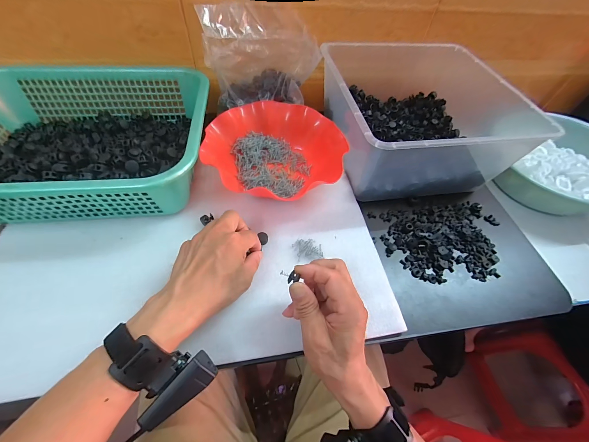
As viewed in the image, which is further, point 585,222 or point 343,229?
point 585,222

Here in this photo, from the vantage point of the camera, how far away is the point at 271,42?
0.474 metres

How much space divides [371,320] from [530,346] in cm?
81.4

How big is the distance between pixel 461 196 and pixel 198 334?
0.488m

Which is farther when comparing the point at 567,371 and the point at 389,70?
the point at 567,371

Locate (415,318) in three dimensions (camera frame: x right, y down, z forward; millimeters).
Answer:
(163, 131, 347)

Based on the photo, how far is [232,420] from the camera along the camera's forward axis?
0.398 m

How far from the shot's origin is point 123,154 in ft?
1.263

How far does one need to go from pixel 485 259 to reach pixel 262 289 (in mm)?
344

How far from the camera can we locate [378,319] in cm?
32.8

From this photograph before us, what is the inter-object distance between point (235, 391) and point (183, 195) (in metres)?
0.329

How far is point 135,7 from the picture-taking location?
0.412m

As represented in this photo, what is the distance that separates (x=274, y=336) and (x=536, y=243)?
692 mm

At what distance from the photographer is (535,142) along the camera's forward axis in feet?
1.270

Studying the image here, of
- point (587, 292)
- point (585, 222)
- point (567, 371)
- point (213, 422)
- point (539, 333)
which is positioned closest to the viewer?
point (213, 422)

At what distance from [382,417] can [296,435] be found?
0.758ft

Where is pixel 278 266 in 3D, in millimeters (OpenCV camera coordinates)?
(-23, 64, 359)

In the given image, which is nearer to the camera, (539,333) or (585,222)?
(585,222)

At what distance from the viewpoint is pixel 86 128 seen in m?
0.464

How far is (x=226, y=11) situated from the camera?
0.424 m

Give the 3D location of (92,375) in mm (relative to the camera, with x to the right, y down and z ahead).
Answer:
(-163, 125, 209)

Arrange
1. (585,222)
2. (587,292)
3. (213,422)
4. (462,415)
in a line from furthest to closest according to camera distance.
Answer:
(462,415) > (585,222) > (587,292) > (213,422)

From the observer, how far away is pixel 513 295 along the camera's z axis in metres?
0.371
